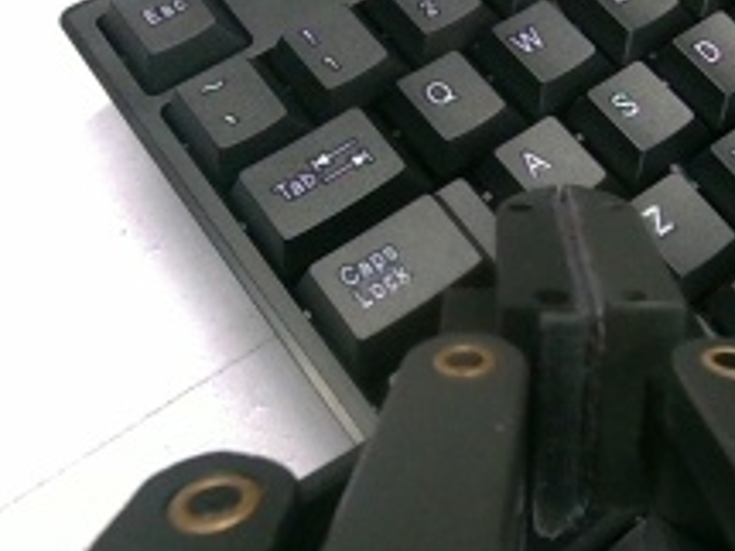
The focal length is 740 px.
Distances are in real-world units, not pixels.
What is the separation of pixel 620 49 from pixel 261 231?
6.6 cm

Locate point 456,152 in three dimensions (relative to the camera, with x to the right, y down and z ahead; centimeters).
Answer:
(1.4, -1.9, 11.5)

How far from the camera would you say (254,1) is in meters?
0.134

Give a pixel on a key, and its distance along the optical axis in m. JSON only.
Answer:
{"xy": [535, 162], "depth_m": 0.112}

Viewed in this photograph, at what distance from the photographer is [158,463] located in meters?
0.118

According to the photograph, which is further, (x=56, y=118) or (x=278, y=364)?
(x=56, y=118)

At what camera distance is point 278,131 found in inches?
4.77

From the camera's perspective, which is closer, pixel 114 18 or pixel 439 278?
pixel 439 278

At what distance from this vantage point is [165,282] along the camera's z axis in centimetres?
13.2

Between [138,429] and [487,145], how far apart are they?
0.228ft

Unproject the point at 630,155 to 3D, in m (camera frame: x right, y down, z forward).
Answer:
(0.041, -0.019, 0.112)

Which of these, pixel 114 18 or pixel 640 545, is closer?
pixel 640 545

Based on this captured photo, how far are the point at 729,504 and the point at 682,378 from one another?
0.014m

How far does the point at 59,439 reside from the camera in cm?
12.1

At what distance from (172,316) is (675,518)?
0.088 m

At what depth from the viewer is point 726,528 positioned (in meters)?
0.056

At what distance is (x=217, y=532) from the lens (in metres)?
0.058

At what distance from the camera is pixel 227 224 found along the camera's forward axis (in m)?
0.117
